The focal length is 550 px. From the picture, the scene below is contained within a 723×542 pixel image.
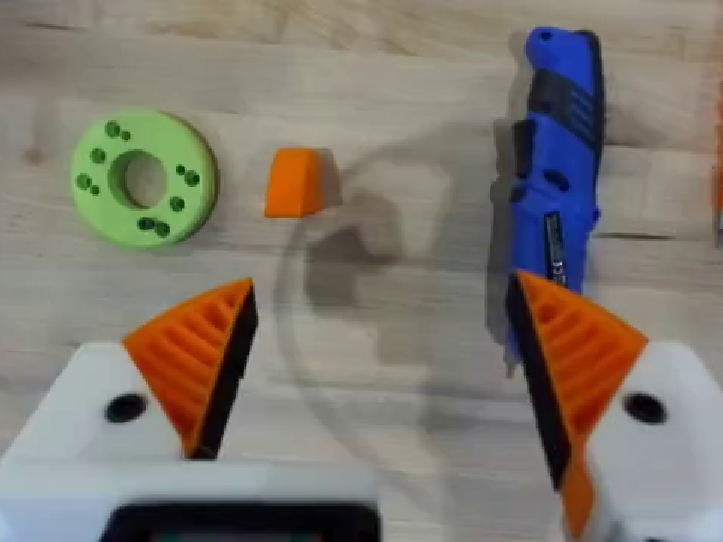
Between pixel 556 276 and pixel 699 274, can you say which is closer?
pixel 556 276

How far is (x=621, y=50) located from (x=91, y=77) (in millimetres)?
344

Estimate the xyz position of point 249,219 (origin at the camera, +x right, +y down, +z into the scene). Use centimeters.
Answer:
(-7.5, -3.5, 37.1)

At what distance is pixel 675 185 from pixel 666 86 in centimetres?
6.4

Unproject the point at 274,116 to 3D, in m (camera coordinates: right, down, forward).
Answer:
(-0.057, -0.101, 0.361)

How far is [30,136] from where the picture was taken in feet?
1.208

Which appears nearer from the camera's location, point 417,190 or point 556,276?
point 556,276

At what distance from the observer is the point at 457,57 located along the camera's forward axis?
35.2cm

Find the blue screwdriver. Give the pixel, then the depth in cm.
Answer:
[561, 211], 32.3 cm

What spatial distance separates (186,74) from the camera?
35.9 centimetres

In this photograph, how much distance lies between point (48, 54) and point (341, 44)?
0.628 ft

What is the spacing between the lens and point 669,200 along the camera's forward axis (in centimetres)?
35.9

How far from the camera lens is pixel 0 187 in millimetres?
373

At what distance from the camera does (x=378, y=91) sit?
0.356m

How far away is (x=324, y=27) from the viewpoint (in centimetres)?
35.2

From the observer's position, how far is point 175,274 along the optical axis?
378 millimetres

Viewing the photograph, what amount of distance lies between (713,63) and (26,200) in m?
0.460
